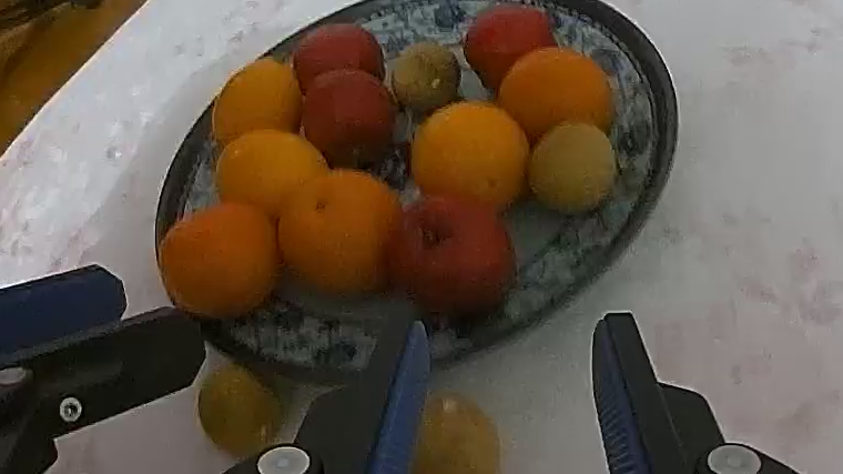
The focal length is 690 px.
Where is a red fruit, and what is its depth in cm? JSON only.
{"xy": [454, 262], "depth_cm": 15.6}
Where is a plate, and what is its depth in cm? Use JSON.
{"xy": [305, 336], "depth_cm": 17.7}
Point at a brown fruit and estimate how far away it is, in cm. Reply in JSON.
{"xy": [454, 472], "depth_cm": 13.3}
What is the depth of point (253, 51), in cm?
30.7
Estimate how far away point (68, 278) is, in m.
0.150
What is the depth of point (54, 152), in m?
0.286
